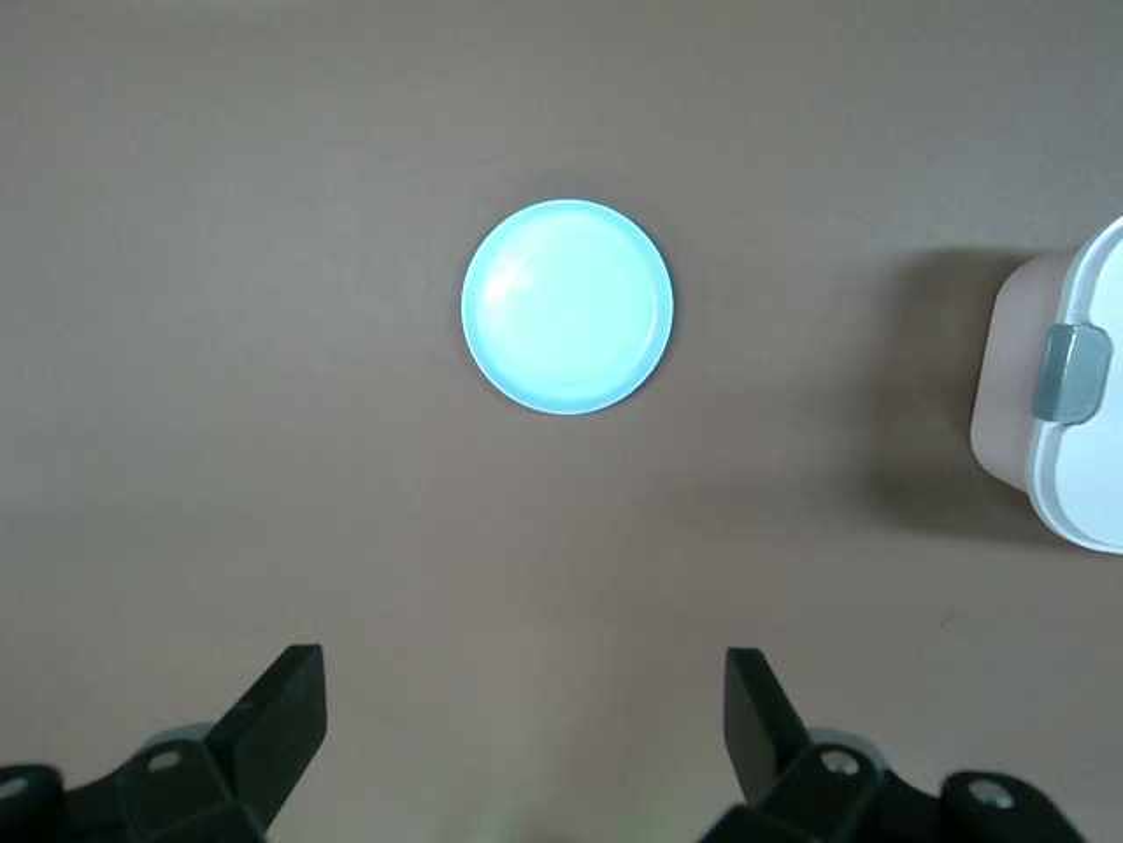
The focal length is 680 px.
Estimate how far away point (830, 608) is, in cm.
64.4
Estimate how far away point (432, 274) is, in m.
0.615
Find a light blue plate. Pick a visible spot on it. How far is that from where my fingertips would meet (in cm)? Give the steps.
Where the fingertips would meet: at (524, 686), depth ≈ 16.4 cm
Light blue plate: at (567, 308), depth ≈ 60.8 cm
Ahead = object depth − fingertip depth = 60.8 − 16.4 = 44.4 cm
Right of the fingertips ≈ 1.1 cm
Down from the fingertips ≈ -17.0 cm
Straight-line distance = √(ahead² + right² + down²) = √(44.4² + 1.1² + (-17.0)²) = 47.6 cm
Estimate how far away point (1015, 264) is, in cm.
58.7
